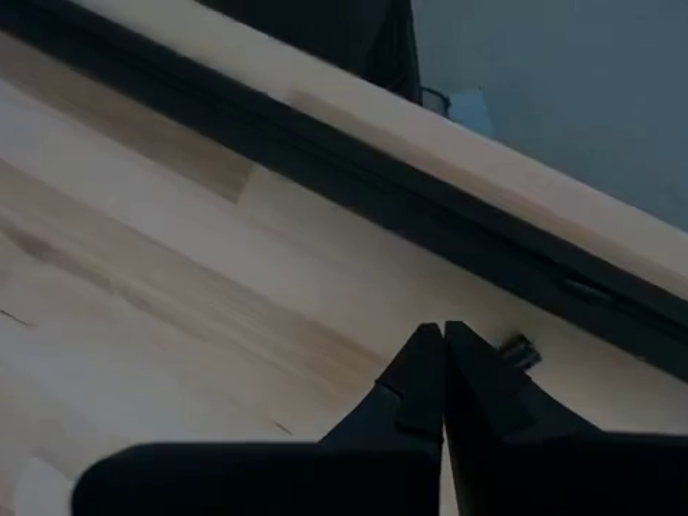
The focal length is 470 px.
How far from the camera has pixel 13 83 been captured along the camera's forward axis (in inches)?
7.31

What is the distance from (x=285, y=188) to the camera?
16.1 centimetres

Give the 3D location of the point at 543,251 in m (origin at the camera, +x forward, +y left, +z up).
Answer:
(0.127, -0.057, 0.002)

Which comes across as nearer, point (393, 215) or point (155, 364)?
point (393, 215)

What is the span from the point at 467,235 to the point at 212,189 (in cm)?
8.9

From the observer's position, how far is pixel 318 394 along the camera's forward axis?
0.514 feet

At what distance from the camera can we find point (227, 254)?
16.5 centimetres

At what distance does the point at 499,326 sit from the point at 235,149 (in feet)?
0.35

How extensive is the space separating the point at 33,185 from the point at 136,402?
0.09 metres

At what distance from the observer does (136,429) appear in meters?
0.17

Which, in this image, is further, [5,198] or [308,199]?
[5,198]

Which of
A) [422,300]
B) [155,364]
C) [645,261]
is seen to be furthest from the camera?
[155,364]

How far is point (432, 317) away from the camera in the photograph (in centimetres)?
14.9

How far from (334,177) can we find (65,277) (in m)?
0.11

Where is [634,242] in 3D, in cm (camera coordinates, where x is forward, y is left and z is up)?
(12.4, -8.2, 0.4)

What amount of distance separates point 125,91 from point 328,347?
0.374ft

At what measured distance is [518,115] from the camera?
66.9 centimetres

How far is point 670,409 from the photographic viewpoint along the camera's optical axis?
132 millimetres

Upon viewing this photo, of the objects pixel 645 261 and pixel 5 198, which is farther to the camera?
pixel 5 198

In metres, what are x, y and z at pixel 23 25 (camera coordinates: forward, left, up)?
(0.174, 0.112, 0.082)

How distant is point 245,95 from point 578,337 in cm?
12.8

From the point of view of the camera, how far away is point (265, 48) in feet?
0.51

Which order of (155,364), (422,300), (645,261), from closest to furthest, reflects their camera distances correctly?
(645,261)
(422,300)
(155,364)
